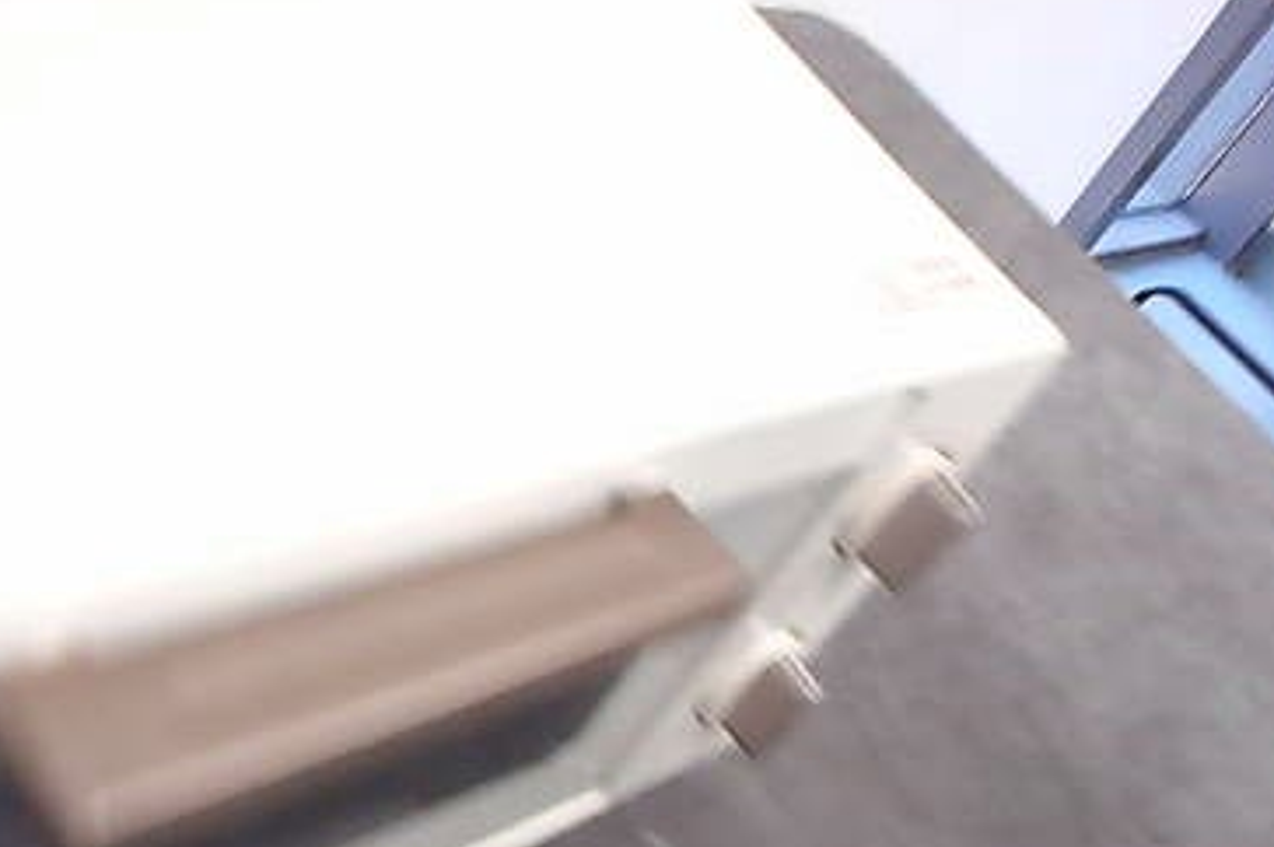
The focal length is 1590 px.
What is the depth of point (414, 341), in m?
0.266
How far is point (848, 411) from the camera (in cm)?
33.3
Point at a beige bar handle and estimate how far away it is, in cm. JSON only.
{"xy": [138, 747], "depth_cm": 20.7}
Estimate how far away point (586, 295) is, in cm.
30.0
